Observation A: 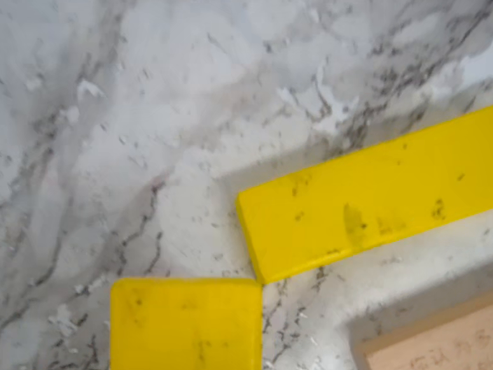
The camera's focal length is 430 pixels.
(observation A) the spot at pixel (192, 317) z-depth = 0.073 meters.
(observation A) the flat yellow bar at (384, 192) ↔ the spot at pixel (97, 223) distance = 0.098 meters.
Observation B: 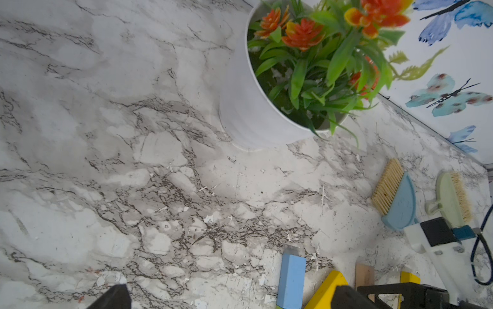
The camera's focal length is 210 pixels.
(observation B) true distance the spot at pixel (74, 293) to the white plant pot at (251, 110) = 0.229 meters.
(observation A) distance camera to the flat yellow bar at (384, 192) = 0.148 meters.
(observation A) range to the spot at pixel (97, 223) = 0.149 meters.
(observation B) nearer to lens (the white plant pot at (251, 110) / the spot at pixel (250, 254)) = The white plant pot at (251, 110).
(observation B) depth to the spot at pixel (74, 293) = 0.176 meters.
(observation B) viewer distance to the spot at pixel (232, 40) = 0.334 meters.
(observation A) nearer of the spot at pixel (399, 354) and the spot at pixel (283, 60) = The spot at pixel (399, 354).
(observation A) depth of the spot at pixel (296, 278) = 0.154 meters.
